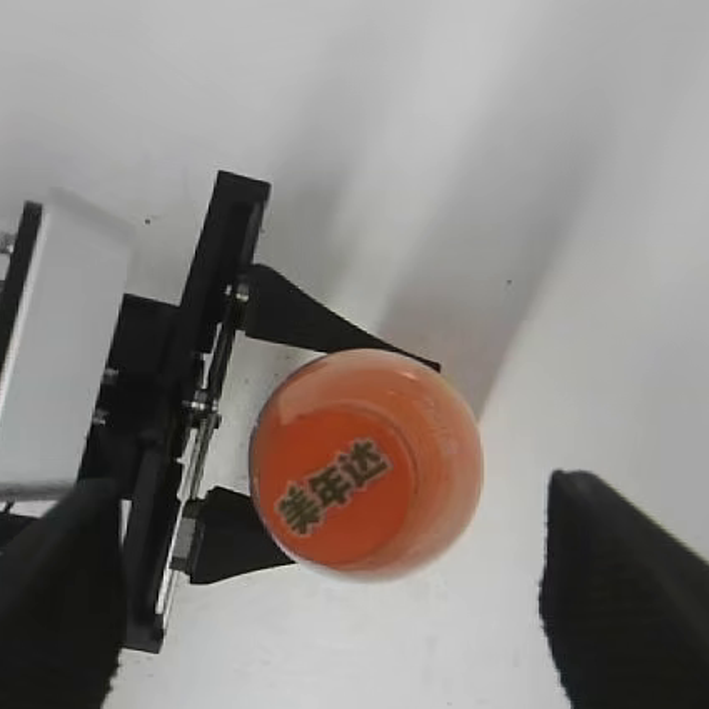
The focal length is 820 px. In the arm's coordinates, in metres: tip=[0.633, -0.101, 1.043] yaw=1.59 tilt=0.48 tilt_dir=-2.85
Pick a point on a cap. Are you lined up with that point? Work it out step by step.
Cap: at (364, 464)
Where the gripper would land: (356, 510)
Offset right in the picture: about 0.001 m
Offset up in the picture: about 0.008 m
Picture right, in the arm's axes = (cos(yaw), sin(yaw)) = (cos(1.59), sin(1.59)) = (-0.019, 1.000)
Picture up, in the arm's axes = (-sin(yaw), cos(yaw)) = (-1.000, -0.019)
Move = offset right * picture right + offset up * picture up = 0.001 * (-0.019, 1.000) + 0.008 * (-1.000, -0.019) = (-0.008, 0.001) m
Target = tip + move = (0.633, -0.101) + (-0.008, 0.001) = (0.625, -0.100) m
Distance to move = sqrt((-0.008)^2 + 0.001^2) = 0.008 m
Lined up (within 0.02 m)? 0.008 < 0.02, so yes
